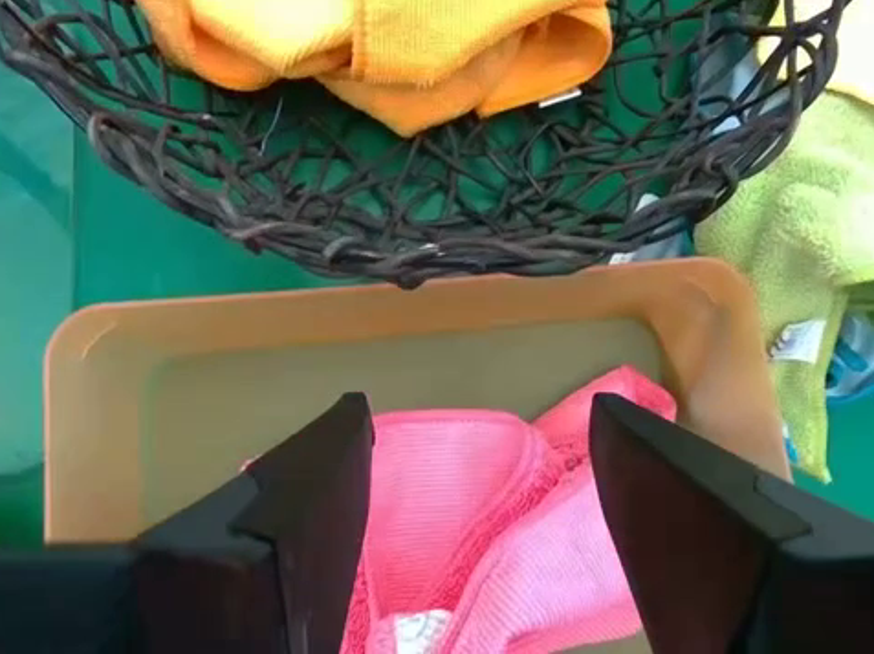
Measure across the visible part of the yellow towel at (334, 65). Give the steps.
Physical size ≈ 18.9 cm
Opposite edges: (180, 65), (601, 65)
Size in pixels = 601 - 180 = 421 px
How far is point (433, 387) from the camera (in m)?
0.276
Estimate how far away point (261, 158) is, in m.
0.272
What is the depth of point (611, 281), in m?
0.243
